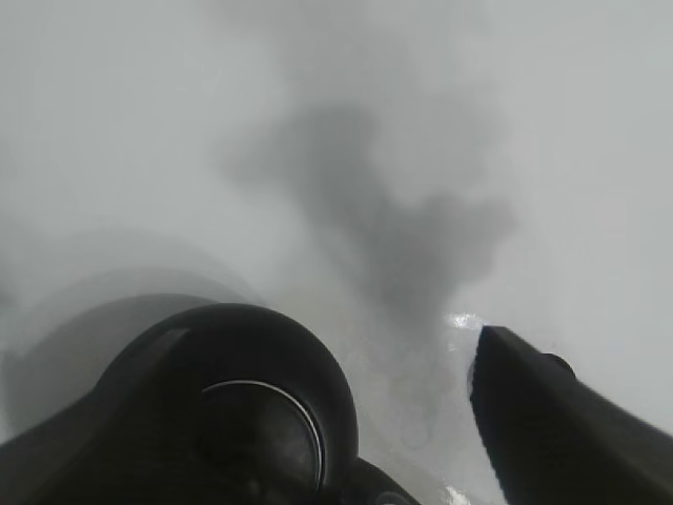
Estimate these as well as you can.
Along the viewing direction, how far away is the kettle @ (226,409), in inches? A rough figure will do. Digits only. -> 9
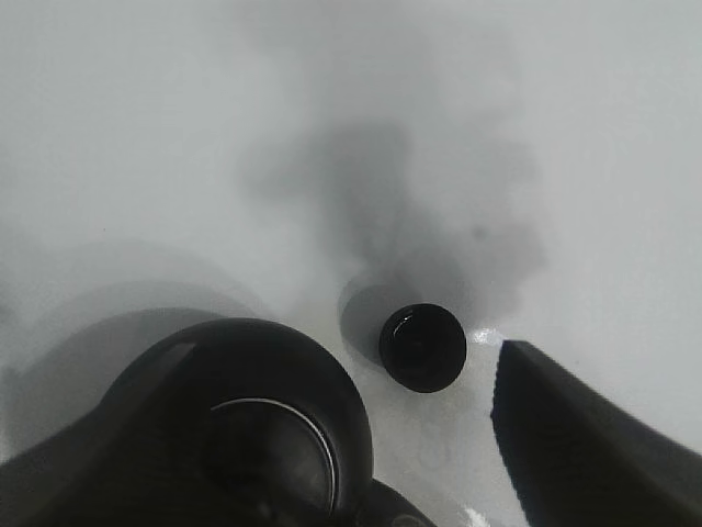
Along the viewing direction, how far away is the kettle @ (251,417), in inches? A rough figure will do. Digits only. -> 10
